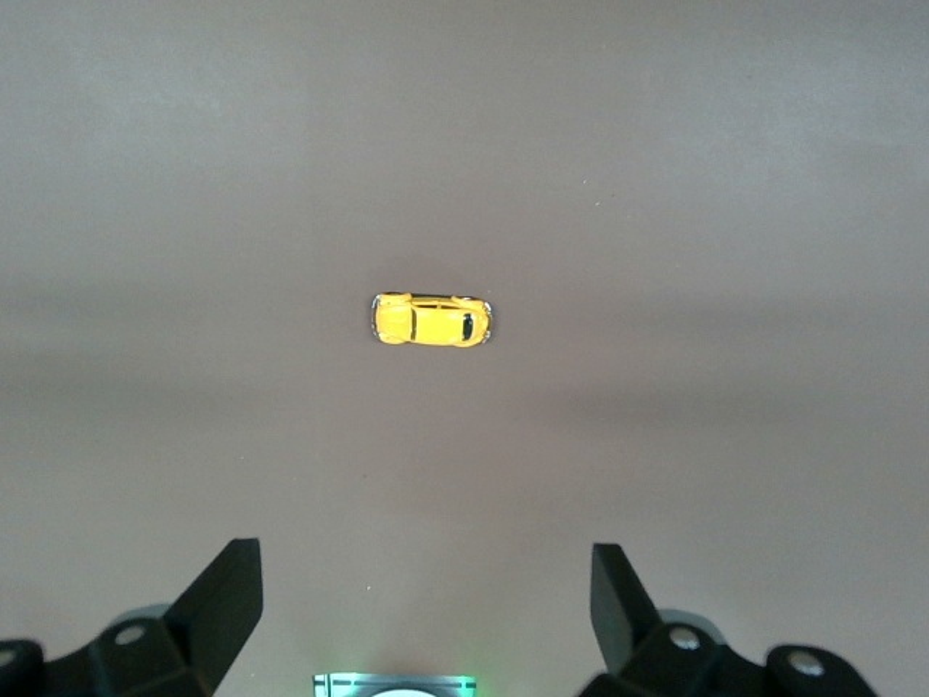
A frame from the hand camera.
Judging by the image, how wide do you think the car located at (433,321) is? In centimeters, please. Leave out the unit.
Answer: 4.6
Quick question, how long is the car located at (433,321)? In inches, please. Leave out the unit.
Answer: 4.3
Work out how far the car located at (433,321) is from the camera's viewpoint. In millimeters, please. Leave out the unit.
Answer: 509
